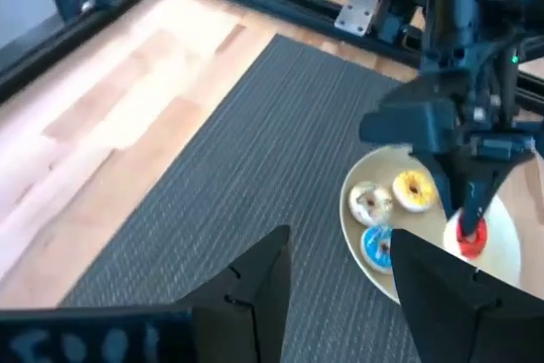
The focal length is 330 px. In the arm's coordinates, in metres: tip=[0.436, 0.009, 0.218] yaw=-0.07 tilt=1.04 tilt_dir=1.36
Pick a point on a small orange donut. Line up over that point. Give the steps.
Small orange donut: pixel (412, 189)
Where the gripper would land: (273, 361)
Error right in the image ≈ 0.147 m
Error up in the image ≈ 0.183 m
Image right, in the arm's axes = (cos(yaw), sin(yaw)) = (cos(-0.07), sin(-0.07)) = (0.998, -0.070)
Image up, in the arm's axes = (-sin(yaw), cos(yaw)) = (0.070, 0.998)
Move = error right * image right + error up * image up = 0.147 * (0.998, -0.070) + 0.183 * (0.070, 0.998) = (0.160, 0.172) m
New position = tip + move = (0.436, 0.009) + (0.160, 0.172) = (0.596, 0.181) m
Length of the move = sqrt(0.160^2 + 0.172^2) = 0.235 m
Lined up before moving (within 0.02 m)? 0.235 >= 0.02, so no
